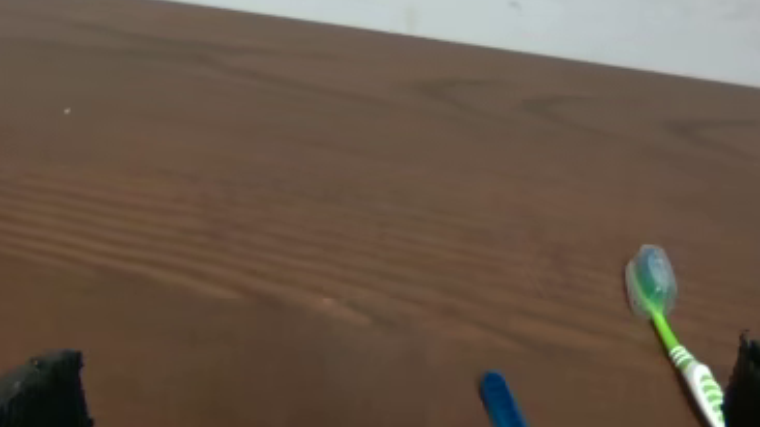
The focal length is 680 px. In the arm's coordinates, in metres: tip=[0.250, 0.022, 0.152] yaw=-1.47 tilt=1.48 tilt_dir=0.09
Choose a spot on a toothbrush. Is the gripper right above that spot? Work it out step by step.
Toothbrush: at (649, 274)
Where the gripper would land: below the picture
Error right in the picture ~ 0.149 m
Error up in the picture ~ 0.194 m
Picture right, in the arm's axes = (cos(yaw), sin(yaw)) = (cos(-1.47), sin(-1.47)) = (0.101, -0.995)
Picture up, in the arm's axes = (-sin(yaw), cos(yaw)) = (0.995, 0.101)
Move = error right * picture right + error up * picture up = 0.149 * (0.101, -0.995) + 0.194 * (0.995, 0.101) = (0.208, -0.129) m
Goal = tip + move = (0.250, 0.022) + (0.208, -0.129) = (0.458, -0.107) m
Length of the move = sqrt(0.208**2 + (-0.129)**2) = 0.245 m
Lined up (within 0.02 m)? 0.245 >= 0.02, so no
